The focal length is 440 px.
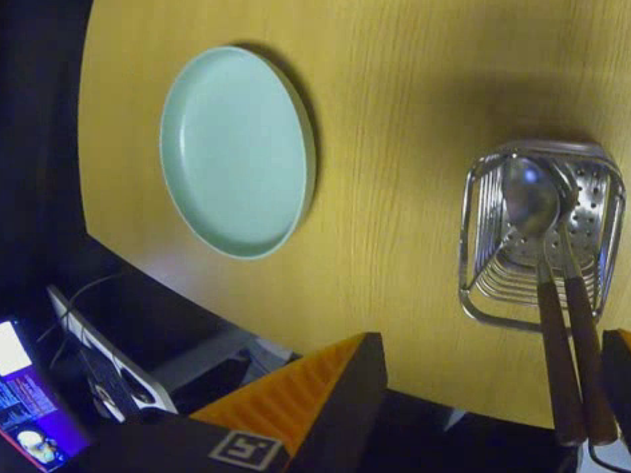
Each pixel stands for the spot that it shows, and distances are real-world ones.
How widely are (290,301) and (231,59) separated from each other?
26.8 centimetres

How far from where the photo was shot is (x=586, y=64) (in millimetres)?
211

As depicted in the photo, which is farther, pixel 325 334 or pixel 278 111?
pixel 325 334

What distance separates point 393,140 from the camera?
0.31m

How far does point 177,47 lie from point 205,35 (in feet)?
0.18

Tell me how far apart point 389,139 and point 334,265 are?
140 mm

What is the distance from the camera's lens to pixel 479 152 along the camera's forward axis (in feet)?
0.91

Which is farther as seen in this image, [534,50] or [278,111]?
[278,111]

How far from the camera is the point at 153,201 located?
21.60 inches

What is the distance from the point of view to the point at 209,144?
0.43 m

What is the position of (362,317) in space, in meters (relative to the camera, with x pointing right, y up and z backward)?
(0.040, -0.084, -0.398)

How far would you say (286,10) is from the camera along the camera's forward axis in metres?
0.34

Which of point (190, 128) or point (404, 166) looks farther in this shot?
point (190, 128)

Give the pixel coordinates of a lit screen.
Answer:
(12,392)

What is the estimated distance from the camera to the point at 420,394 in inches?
15.78

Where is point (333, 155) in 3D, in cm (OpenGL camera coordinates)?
(1.3, 7.4, -35.2)

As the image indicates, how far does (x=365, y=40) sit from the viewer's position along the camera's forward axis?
0.30 meters

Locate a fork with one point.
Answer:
[582, 305]

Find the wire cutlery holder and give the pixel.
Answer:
(543, 234)

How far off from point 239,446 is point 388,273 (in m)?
0.29

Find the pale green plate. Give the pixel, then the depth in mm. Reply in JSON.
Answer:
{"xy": [237, 152], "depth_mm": 412}
